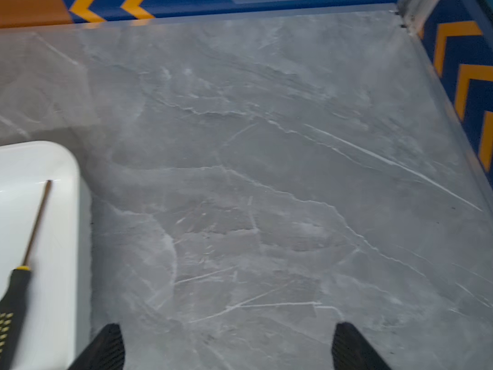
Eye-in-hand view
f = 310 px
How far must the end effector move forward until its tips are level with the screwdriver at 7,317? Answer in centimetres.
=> Roughly 13.9 centimetres.
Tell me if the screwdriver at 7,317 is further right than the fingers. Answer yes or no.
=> no
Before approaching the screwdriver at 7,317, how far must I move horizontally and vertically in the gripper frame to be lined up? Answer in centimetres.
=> Left 21.2 centimetres / down 16.4 centimetres.
